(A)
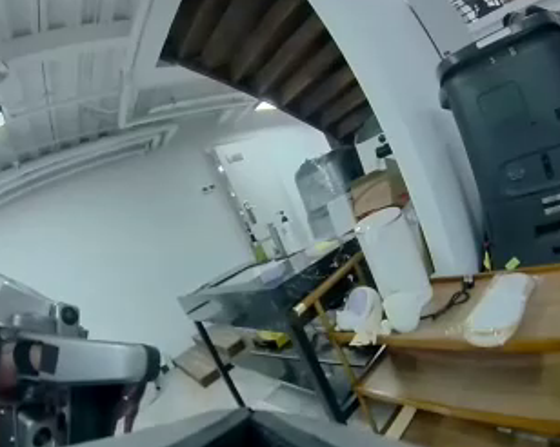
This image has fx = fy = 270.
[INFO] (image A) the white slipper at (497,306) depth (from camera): 0.46 m
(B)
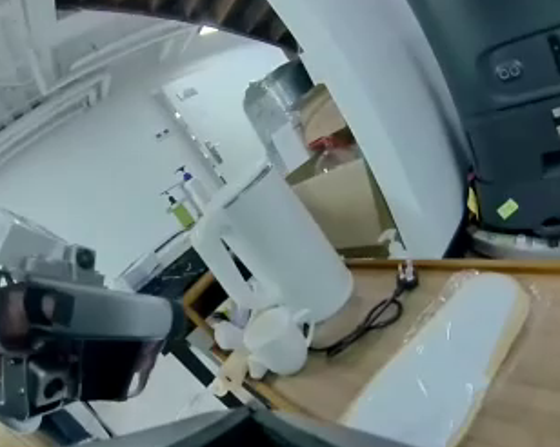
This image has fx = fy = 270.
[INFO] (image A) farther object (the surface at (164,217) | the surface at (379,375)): the surface at (164,217)
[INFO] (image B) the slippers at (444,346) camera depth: 0.23 m
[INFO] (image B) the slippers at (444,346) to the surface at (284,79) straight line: 1.95 m
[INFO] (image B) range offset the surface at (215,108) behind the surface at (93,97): 0.85 m
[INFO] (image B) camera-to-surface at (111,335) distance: 0.12 m
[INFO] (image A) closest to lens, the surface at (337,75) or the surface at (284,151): the surface at (337,75)
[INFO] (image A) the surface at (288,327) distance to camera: 0.75 m
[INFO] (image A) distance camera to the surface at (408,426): 0.89 m
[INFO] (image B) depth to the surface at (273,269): 0.41 m
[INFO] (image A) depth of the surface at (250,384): 1.81 m
